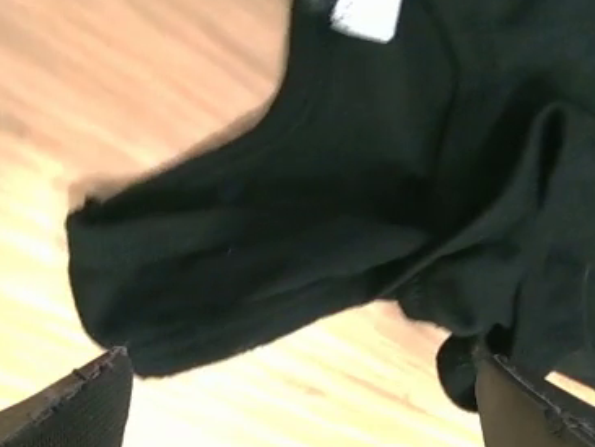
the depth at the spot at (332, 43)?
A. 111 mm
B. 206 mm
B.
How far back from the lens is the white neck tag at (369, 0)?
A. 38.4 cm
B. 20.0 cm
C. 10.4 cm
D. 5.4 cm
B.
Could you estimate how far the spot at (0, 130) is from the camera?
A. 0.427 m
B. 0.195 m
B.
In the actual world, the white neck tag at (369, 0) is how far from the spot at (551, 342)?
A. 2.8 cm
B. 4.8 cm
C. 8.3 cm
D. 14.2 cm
D.
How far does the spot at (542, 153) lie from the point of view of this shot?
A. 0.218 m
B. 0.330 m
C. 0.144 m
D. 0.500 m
A.
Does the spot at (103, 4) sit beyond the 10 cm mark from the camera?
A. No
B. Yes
B.
